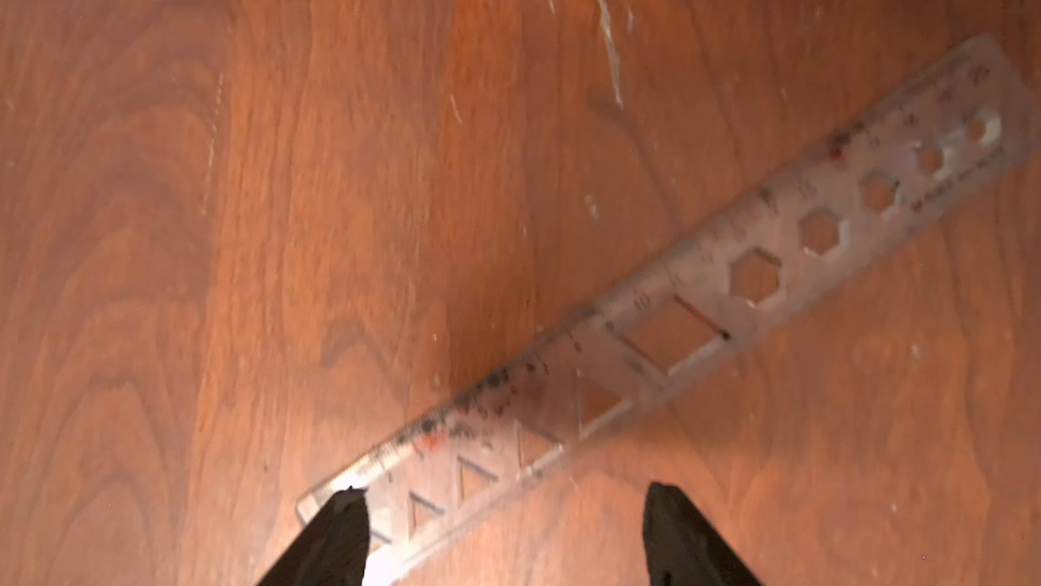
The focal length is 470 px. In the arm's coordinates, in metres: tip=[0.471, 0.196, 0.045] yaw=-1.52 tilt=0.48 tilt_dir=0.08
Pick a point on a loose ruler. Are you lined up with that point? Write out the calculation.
Loose ruler: at (552, 378)
Going straight down, the gripper lands at: (518, 456)
Gap right in the picture ≈ 0.009 m
Gap up in the picture ≈ 0.020 m
Picture right, in the arm's axes = (cos(yaw), sin(yaw)) = (cos(-1.52), sin(-1.52)) = (0.051, -0.999)
Picture up, in the arm's axes = (-sin(yaw), cos(yaw)) = (0.999, 0.051)
Move = gap right * picture right + gap up * picture up = 0.009 * (0.051, -0.999) + 0.020 * (0.999, 0.051) = (0.020, -0.008) m
Goal = tip + move = (0.471, 0.196) + (0.020, -0.008) = (0.491, 0.188) m
Distance to move = sqrt(0.020^2 + (-0.008)^2) = 0.022 m
Lined up (within 0.02 m)? 0.022 >= 0.02, so no
